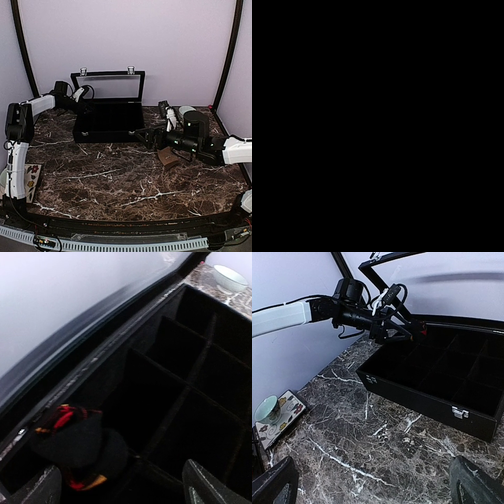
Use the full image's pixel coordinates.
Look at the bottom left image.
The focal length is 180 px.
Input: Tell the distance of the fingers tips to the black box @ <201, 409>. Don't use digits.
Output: Eleven centimetres
